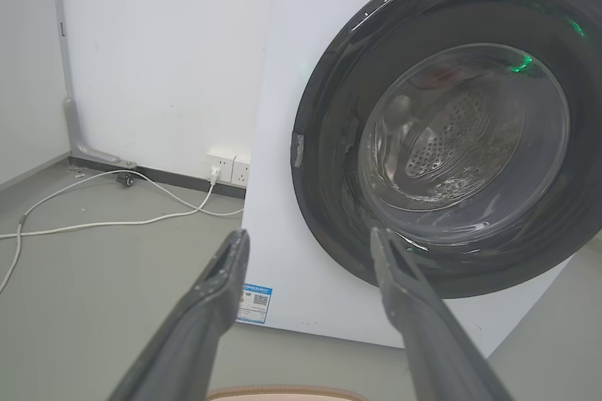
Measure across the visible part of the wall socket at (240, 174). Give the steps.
True size ~ 12.0 cm
Opposite edges: (238, 185), (244, 155)
Apparent size = sqrt((244 - 238)**2 + (185 - 155)**2) = 31 px
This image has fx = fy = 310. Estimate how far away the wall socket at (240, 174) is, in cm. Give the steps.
Depth = focal length * true size / apparent size = 310 * 12.0 / 31 = 120.0 cm
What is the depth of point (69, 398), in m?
0.522
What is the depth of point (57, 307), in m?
0.666
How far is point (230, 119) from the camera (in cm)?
109.1
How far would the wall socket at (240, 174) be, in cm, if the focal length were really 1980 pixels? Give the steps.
Depth = focal length * true size / apparent size = 1980 * 12.0 / 31 = 766.5 cm
